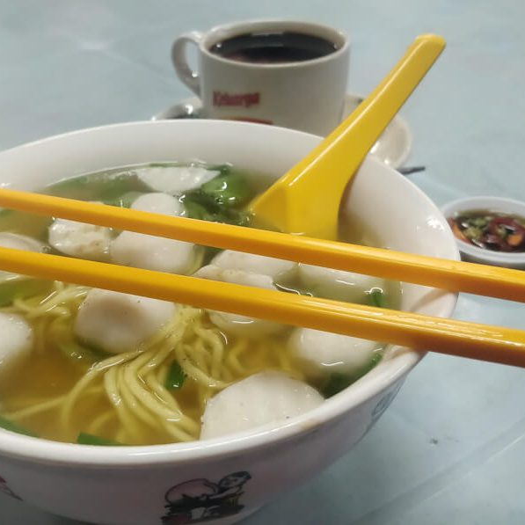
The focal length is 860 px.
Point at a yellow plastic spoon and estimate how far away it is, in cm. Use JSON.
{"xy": [341, 154], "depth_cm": 34.3}
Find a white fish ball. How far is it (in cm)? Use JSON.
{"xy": [257, 404], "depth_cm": 27.4}
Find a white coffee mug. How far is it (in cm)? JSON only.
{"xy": [268, 76], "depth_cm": 44.1}
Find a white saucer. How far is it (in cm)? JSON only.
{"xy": [382, 149], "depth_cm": 47.6}
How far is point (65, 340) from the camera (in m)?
0.322
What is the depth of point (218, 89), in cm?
46.1
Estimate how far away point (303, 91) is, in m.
0.445
